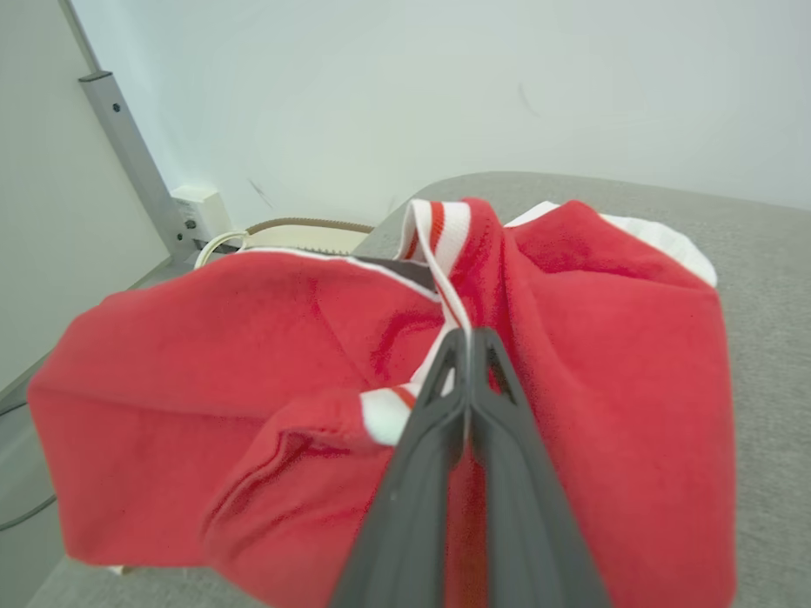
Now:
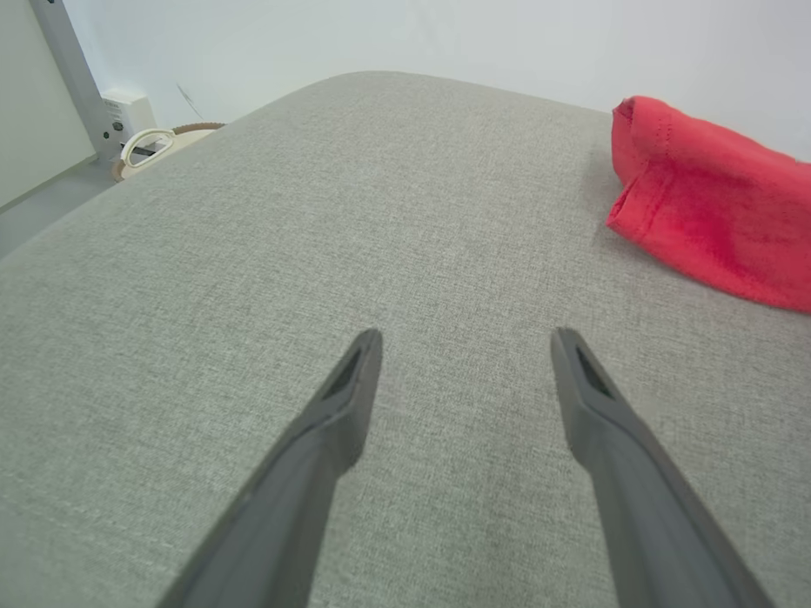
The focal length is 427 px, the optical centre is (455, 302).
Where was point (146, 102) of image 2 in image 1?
[218, 198]
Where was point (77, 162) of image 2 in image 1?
[151, 268]
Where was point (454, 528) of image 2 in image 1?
out of view
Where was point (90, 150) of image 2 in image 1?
[165, 254]
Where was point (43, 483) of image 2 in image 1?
out of view
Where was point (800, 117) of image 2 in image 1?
out of view
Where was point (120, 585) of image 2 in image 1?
out of view
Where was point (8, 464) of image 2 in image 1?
out of view
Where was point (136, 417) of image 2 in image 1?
out of view
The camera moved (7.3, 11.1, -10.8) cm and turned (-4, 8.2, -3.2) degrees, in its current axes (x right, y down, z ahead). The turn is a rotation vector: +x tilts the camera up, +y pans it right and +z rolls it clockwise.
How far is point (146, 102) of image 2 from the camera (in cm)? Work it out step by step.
Same point in image 1: (218, 198)
Lens distortion: too large to triangulate
Estimated depth ≈ 73.6 cm
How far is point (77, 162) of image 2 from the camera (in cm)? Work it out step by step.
Same point in image 1: (151, 268)
Lens distortion: too large to triangulate
Estimated depth ≈ 69.3 cm
